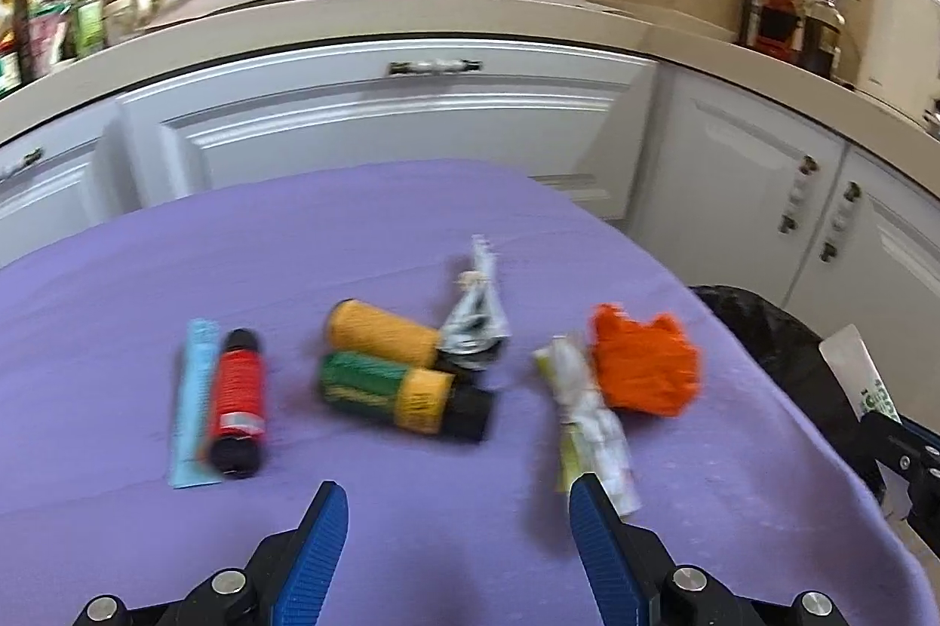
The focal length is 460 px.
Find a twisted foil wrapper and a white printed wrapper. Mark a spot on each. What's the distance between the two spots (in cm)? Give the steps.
Twisted foil wrapper: pixel (477, 314), depth ≈ 19.8 cm
White printed wrapper: pixel (591, 426), depth ≈ 16.0 cm
Gap across the image ≈ 5.9 cm
Depth gap = 19.8 - 16.0 = 3.8 cm
Total distance = √(gap across the image² + depth gap²) = √(5.9² + 3.8²) = 7.0 cm
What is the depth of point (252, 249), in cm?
27.1
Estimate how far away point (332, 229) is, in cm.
28.9
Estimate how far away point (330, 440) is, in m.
0.17
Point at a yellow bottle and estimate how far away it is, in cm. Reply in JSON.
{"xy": [379, 336], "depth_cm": 18.8}
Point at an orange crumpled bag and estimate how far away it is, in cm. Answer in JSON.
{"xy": [646, 363], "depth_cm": 16.2}
